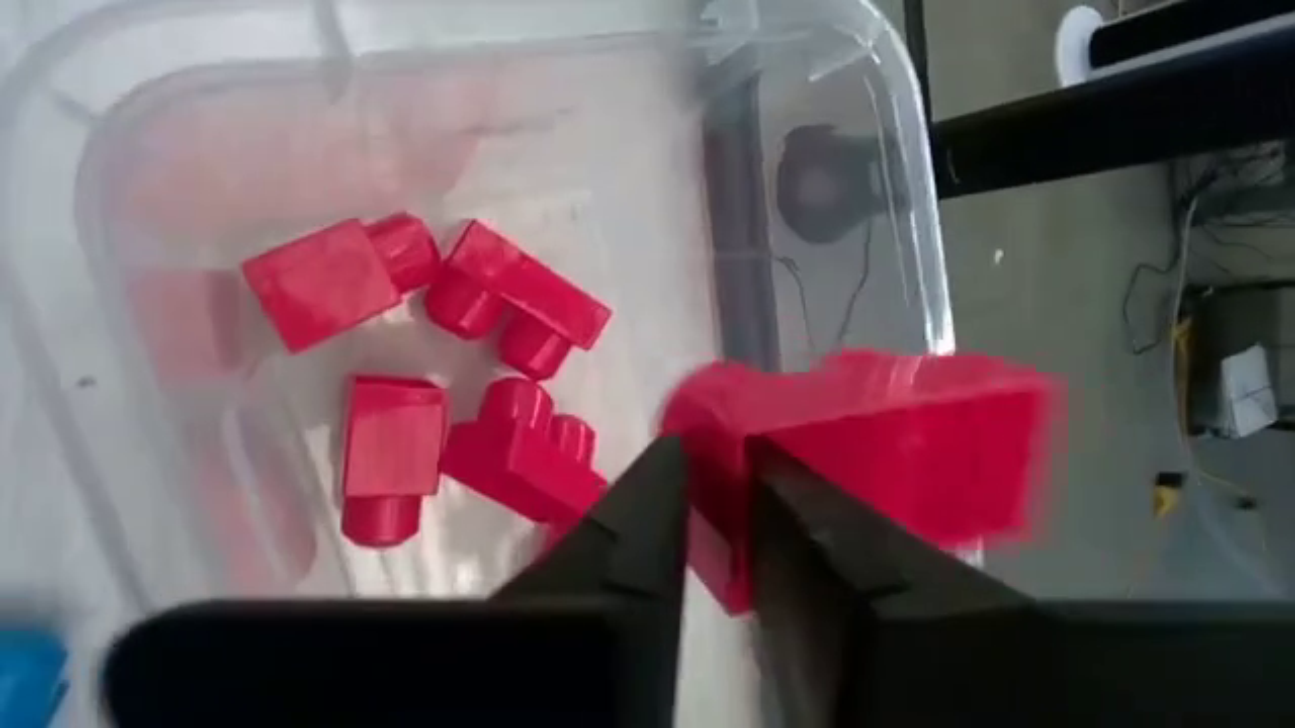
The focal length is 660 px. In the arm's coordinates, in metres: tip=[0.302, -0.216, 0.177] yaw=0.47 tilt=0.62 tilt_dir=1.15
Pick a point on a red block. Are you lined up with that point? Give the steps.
Red block: at (871, 456)
Going straight down, the gripper lands at: (478, 421)
Offset right in the image ≈ 0.019 m
Offset up in the image ≈ 0.004 m
Image right, in the arm's axes = (cos(yaw), sin(yaw)) = (cos(0.47), sin(0.47)) = (0.892, 0.453)
Image up, in the arm's axes = (-sin(yaw), cos(yaw)) = (-0.453, 0.892)
Move = offset right * image right + offset up * image up = 0.019 * (0.892, 0.453) + 0.004 * (-0.453, 0.892) = (0.015, 0.012) m
Goal = tip + move = (0.302, -0.216) + (0.015, 0.012) = (0.317, -0.204) m
Length of the move = sqrt(0.015^2 + 0.012^2) = 0.019 m
Lined up (within 0.02 m)? 0.019 < 0.02, so yes
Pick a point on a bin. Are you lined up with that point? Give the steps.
Bin: at (122, 164)
Going straight down, the gripper lands at: (478, 421)
Offset right in the image ≈ -0.109 m
Offset up in the image ≈ 0.084 m
Image right, in the arm's axes = (cos(yaw), sin(yaw)) = (cos(0.47), sin(0.47)) = (0.892, 0.453)
Image up, in the arm's axes = (-sin(yaw), cos(yaw)) = (-0.453, 0.892)
Move = offset right * image right + offset up * image up = -0.109 * (0.892, 0.453) + 0.084 * (-0.453, 0.892) = (-0.135, 0.026) m
Goal = tip + move = (0.302, -0.216) + (-0.135, 0.026) = (0.167, -0.190) m
Length of the move = sqrt((-0.135)^2 + 0.026^2) = 0.137 m
Lined up (within 0.02 m)? 0.137 >= 0.02, so no
